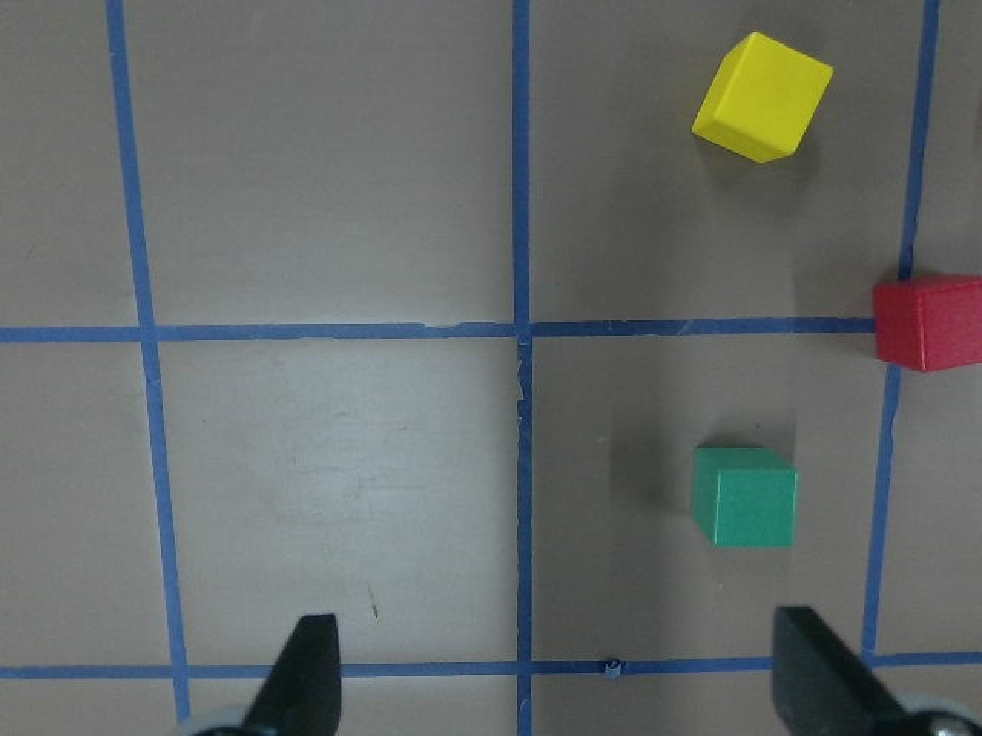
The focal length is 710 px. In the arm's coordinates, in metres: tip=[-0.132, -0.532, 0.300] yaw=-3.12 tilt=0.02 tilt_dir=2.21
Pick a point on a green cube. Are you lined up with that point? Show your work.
Green cube: pixel (744, 489)
Spot straight below the gripper: (511, 397)
Error right in the picture: about 0.136 m
Error up in the picture: about -0.050 m
Picture right, in the arm's axes = (cos(yaw), sin(yaw)) = (cos(-3.12), sin(-3.12)) = (-1.000, -0.022)
Picture up, in the arm's axes = (-sin(yaw), cos(yaw)) = (0.022, -1.000)
Move = error right * picture right + error up * picture up = 0.136 * (-1.000, -0.022) + (-0.050) * (0.022, -1.000) = (-0.137, 0.047) m
Target = tip + move = (-0.132, -0.532) + (-0.137, 0.047) = (-0.269, -0.485) m
Distance to move = sqrt((-0.137)^2 + 0.047^2) = 0.145 m
Lined up (within 0.02 m)? 0.145 >= 0.02, so no
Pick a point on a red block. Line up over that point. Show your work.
Red block: pixel (929, 318)
Spot straight below the gripper: (511, 397)
Error right in the picture: about 0.238 m
Error up in the picture: about 0.050 m
Picture right, in the arm's axes = (cos(yaw), sin(yaw)) = (cos(-3.12), sin(-3.12)) = (-1.000, -0.022)
Picture up, in the arm's axes = (-sin(yaw), cos(yaw)) = (0.022, -1.000)
Move = error right * picture right + error up * picture up = 0.238 * (-1.000, -0.022) + 0.050 * (0.022, -1.000) = (-0.237, -0.055) m
Target = tip + move = (-0.132, -0.532) + (-0.237, -0.055) = (-0.369, -0.587) m
Distance to move = sqrt((-0.237)^2 + (-0.055)^2) = 0.243 m
Lined up before moving (within 0.02 m)? 0.243 >= 0.02, so no
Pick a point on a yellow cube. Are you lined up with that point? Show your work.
Yellow cube: pixel (761, 100)
Spot straight below the gripper: (511, 397)
Error right in the picture: about 0.136 m
Error up in the picture: about 0.169 m
Picture right, in the arm's axes = (cos(yaw), sin(yaw)) = (cos(-3.12), sin(-3.12)) = (-1.000, -0.022)
Picture up, in the arm's axes = (-sin(yaw), cos(yaw)) = (0.022, -1.000)
Move = error right * picture right + error up * picture up = 0.136 * (-1.000, -0.022) + 0.169 * (0.022, -1.000) = (-0.132, -0.172) m
Target = tip + move = (-0.132, -0.532) + (-0.132, -0.172) = (-0.264, -0.704) m
Distance to move = sqrt((-0.132)^2 + (-0.172)^2) = 0.217 m
Lined up (within 0.02 m)? 0.217 >= 0.02, so no
